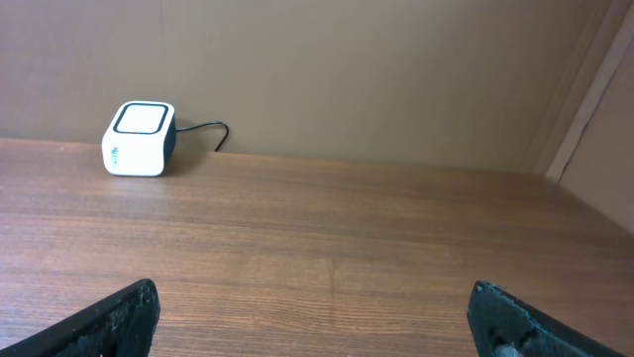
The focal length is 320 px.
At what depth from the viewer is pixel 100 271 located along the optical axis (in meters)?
0.327

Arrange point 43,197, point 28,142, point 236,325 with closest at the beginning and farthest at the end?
point 236,325, point 43,197, point 28,142

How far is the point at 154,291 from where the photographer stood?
0.306 feet

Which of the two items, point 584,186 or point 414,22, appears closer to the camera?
point 414,22

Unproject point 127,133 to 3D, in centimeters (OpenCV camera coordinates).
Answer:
(-28.8, -6.8, 49.2)

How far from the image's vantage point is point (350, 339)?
0.286 metres

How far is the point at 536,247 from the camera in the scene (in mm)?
445

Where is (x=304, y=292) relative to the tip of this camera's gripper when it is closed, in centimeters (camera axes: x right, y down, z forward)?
(-0.9, 8.3, 23.5)

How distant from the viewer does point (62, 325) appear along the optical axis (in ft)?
0.212

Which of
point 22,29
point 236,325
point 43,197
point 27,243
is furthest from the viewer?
point 22,29

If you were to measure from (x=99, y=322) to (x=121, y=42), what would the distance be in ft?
2.020

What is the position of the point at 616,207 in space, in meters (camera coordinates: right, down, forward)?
(0.518, 0.052, 0.544)

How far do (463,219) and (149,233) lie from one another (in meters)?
0.441

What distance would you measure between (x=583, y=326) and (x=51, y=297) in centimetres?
52.4

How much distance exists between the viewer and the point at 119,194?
0.455 m

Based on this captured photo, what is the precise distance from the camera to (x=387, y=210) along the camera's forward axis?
1.613 ft

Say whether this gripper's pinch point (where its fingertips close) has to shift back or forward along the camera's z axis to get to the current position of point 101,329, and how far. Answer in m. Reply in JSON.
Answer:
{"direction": "back", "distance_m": 0.024}

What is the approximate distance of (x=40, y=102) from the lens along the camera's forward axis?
586 mm

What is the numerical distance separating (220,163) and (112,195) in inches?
7.11

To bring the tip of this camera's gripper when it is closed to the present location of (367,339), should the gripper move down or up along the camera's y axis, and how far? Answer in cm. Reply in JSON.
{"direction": "down", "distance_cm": 11.1}

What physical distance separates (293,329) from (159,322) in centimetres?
11.8

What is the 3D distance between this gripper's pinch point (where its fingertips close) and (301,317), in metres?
0.228

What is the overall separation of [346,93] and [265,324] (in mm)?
436

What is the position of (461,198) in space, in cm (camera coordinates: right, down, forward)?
(25.3, 3.7, 55.0)

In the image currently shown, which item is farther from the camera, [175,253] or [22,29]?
[22,29]

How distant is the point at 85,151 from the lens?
0.570 metres
